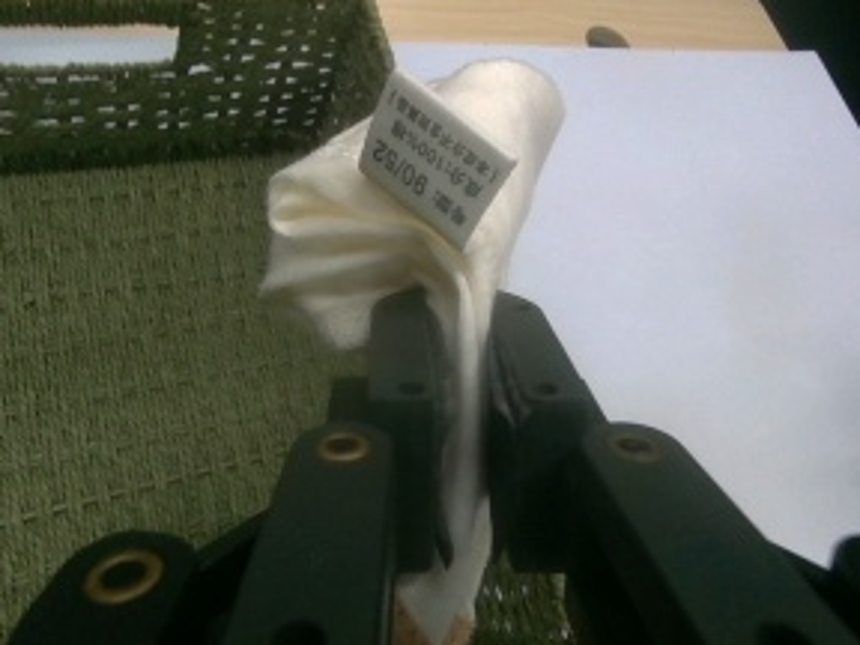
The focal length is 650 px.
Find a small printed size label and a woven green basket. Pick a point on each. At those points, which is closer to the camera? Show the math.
Small printed size label: pixel (428, 159), depth ≈ 9.2 cm
Woven green basket: pixel (37, 386), depth ≈ 29.7 cm
Depths: 9.2 < 29.7
Closer to the camera: small printed size label
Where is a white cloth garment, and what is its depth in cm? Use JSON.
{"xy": [353, 252], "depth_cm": 10.6}
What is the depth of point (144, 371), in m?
0.315
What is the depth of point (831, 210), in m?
0.563
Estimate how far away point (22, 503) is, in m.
0.278
